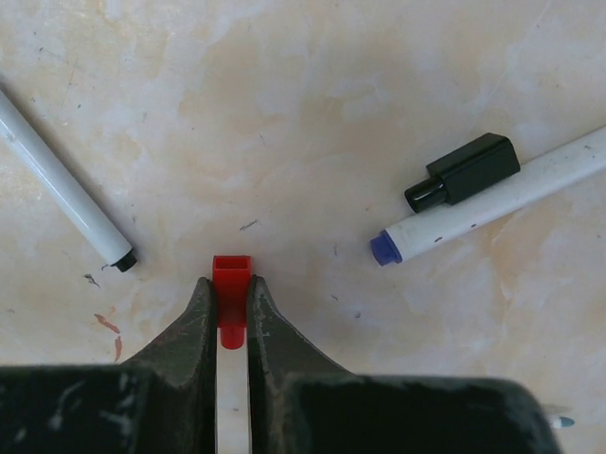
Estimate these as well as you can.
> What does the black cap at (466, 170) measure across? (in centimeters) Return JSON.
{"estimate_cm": 1.5}
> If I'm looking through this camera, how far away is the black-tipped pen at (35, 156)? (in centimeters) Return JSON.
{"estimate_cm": 12.7}
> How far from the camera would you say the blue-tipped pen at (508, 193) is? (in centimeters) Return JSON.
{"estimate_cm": 13.3}
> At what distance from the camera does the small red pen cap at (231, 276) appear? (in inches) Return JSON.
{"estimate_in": 5.4}
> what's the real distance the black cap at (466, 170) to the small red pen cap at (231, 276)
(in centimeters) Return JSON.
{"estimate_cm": 8.2}
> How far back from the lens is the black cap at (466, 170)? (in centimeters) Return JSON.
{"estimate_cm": 12.9}
